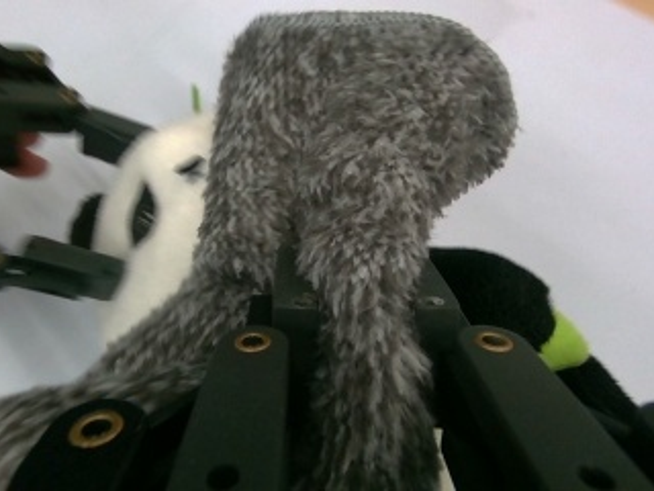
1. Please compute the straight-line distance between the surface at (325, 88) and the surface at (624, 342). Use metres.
I'd say 0.199 m.
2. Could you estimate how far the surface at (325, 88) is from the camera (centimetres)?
Somewhere near 9.9 cm.
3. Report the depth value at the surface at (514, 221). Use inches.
About 9.2 in.
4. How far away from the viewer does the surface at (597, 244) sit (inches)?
Around 9.0 in.
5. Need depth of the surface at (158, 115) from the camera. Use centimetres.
The camera is 27.6 cm from the surface at (158, 115).
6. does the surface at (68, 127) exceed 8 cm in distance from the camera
yes
